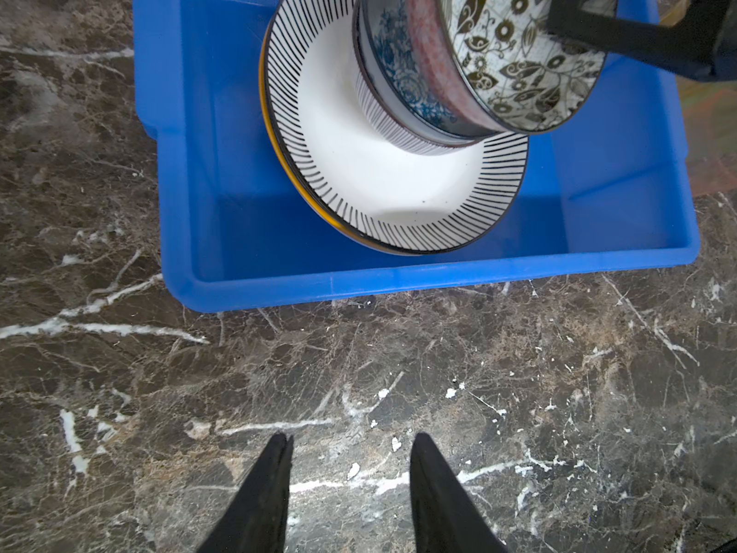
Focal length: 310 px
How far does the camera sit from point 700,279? The depth is 41.3 centimeters.
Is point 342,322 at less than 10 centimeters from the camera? no
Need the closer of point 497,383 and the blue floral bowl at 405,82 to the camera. Pretty sure it's the blue floral bowl at 405,82.
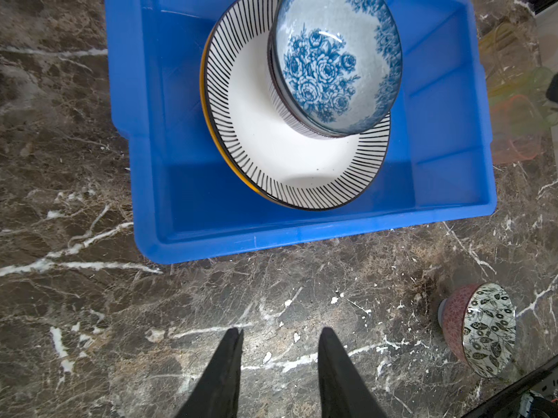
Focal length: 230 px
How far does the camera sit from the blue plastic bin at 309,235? The depth is 18.1 centimeters.
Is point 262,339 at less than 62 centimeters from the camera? yes
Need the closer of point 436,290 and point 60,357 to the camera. Pretty sure it's point 60,357.
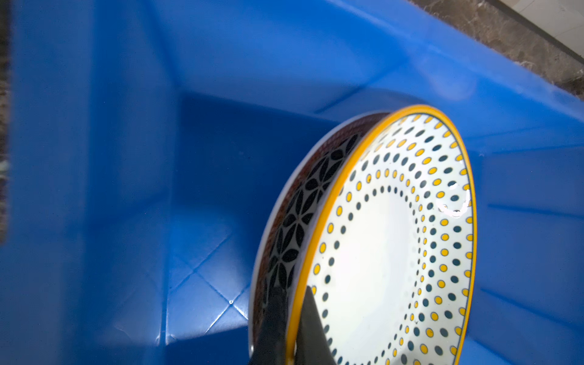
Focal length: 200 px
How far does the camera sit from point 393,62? The depth is 8.6 centimeters.
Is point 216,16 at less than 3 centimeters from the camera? no
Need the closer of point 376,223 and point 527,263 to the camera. Pretty sure it's point 376,223.
